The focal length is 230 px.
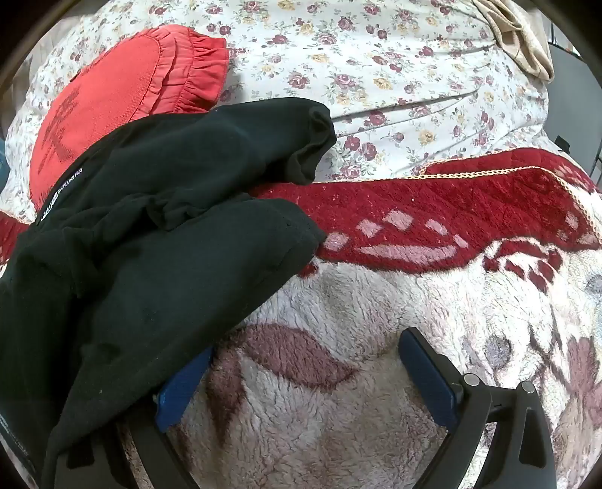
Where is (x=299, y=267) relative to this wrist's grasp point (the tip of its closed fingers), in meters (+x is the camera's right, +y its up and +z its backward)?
(-0.003, 0.036, -0.001)

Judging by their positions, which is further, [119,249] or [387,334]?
[119,249]

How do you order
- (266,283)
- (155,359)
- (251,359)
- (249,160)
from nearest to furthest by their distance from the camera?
(155,359), (251,359), (266,283), (249,160)

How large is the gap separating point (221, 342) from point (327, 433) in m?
0.06

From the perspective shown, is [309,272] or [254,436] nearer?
[254,436]

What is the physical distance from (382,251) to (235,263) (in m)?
0.10

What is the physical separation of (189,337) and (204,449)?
0.165 feet

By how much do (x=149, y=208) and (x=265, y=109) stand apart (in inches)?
5.86

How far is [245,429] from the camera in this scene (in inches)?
2.93

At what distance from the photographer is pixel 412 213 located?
7.14 inches

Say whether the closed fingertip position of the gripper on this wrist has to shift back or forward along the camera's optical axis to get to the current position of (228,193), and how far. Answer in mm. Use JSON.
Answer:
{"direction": "forward", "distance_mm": 42}

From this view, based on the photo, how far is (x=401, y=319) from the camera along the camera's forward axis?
0.370 ft

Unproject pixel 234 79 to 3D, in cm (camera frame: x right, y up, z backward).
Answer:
(-9.4, 25.7, -23.1)

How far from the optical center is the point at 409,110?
9.88 inches

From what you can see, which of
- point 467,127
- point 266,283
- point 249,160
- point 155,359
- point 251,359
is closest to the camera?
point 155,359

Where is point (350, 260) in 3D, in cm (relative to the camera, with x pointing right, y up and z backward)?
(3.1, 0.4, -14.7)

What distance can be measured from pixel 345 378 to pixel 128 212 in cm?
17.9

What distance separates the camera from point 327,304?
126 millimetres

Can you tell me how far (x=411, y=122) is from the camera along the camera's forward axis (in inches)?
10.21

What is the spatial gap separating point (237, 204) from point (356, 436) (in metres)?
0.16

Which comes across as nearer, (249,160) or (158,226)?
(158,226)

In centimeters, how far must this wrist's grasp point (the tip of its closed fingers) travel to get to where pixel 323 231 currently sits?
7.3

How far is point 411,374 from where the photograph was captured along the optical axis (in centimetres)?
8.7

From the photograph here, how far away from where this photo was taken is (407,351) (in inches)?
3.71

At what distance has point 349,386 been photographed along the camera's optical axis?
0.308 feet

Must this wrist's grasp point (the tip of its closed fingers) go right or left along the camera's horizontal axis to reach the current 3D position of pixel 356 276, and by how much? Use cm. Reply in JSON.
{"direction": "right", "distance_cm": 3.1}

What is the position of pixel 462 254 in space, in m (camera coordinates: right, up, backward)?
(0.123, 0.009, -0.148)
